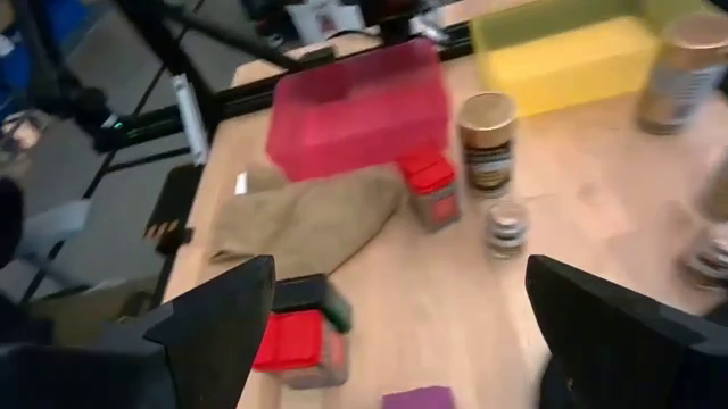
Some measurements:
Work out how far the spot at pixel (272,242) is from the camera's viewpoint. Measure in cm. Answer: 46.2 cm
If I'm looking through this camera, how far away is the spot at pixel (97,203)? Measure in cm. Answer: 214.3 cm
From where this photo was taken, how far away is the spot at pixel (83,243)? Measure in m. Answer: 1.960 m
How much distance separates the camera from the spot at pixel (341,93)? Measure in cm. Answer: 62.4 cm
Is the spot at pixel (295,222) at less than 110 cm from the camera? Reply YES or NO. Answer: YES
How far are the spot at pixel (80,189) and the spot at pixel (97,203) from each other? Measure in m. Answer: 0.229 m
